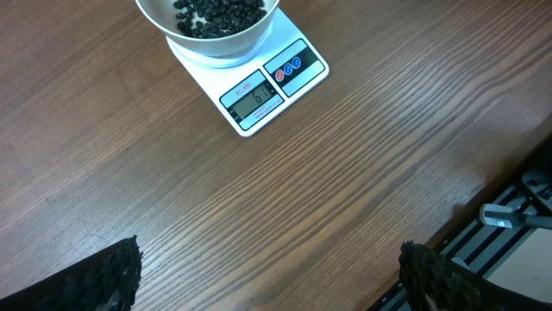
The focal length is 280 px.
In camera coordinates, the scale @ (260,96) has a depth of 14.3 in.
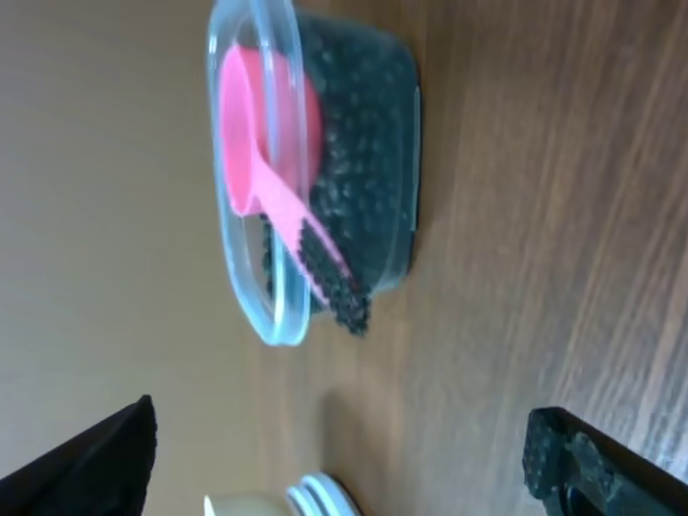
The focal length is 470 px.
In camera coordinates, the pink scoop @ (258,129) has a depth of 7.0 in.
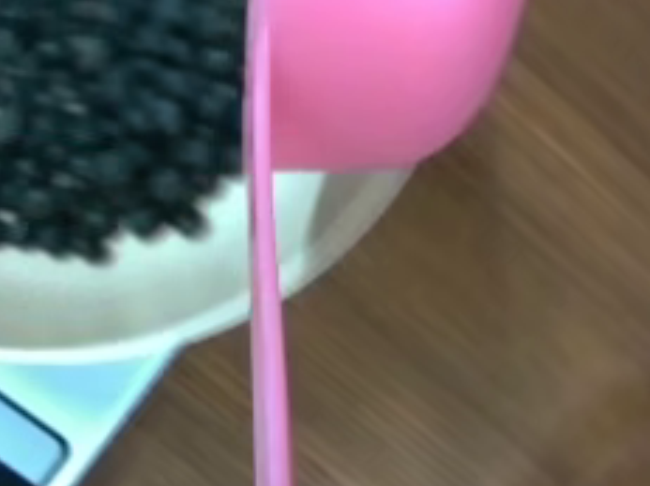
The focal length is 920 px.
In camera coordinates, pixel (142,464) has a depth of 10.8 in.
